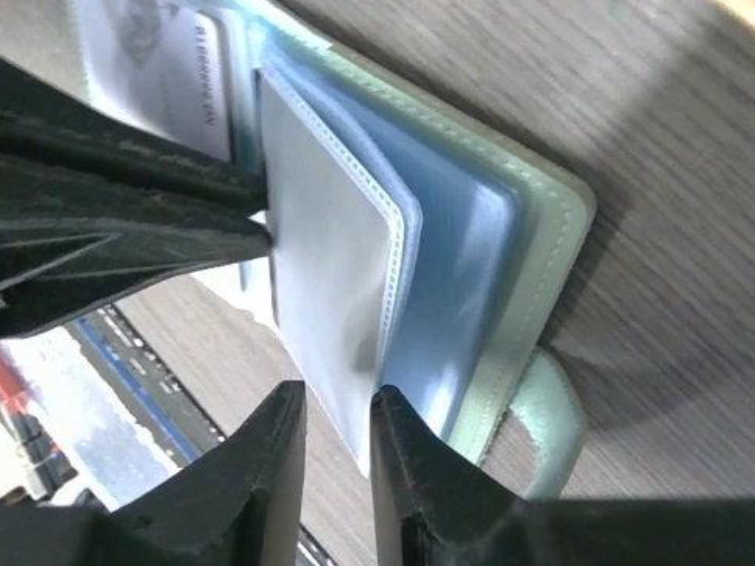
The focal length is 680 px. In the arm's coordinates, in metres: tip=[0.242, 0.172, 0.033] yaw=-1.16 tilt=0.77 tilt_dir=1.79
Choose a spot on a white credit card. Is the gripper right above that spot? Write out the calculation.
White credit card: pixel (150, 39)
Spot straight below the gripper: (371, 368)
Offset right in the image: about -0.078 m
Offset up in the image: about 0.054 m
Image right, in the arm's axes = (cos(yaw), sin(yaw)) = (cos(-1.16), sin(-1.16)) = (0.399, -0.917)
Image up, in the arm's axes = (-sin(yaw), cos(yaw)) = (0.917, 0.399)
Move = offset right * image right + offset up * image up = -0.078 * (0.399, -0.917) + 0.054 * (0.917, 0.399) = (0.018, 0.093) m
Target = tip + move = (0.242, 0.172) + (0.018, 0.093) = (0.260, 0.265) m
Length of the move = sqrt(0.018^2 + 0.093^2) = 0.095 m
Lined up (within 0.02 m)? 0.095 >= 0.02, so no
